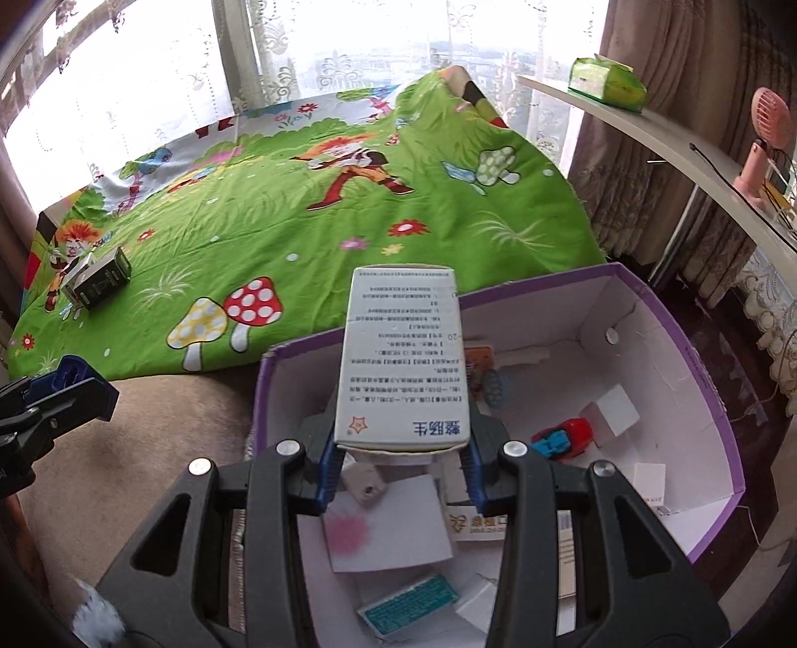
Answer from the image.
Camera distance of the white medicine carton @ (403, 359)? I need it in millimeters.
94 mm.

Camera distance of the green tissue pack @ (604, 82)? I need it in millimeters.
319 mm.

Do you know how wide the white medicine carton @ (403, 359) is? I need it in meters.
0.039 m.

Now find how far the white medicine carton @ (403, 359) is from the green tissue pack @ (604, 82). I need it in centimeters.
56.4 cm.

